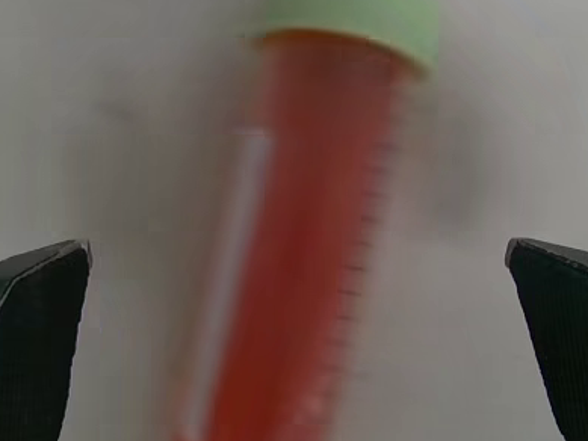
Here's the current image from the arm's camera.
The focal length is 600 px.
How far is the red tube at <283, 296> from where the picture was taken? 0.109 metres.
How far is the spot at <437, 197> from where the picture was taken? 0.125 metres.
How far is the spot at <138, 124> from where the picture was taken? 0.123 metres.
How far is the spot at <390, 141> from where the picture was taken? 0.113 metres.
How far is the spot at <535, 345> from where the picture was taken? 0.095 metres.
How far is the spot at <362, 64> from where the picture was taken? 0.107 metres.
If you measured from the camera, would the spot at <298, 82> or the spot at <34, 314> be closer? The spot at <34, 314>.
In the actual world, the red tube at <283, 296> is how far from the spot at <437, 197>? 0.040 metres.
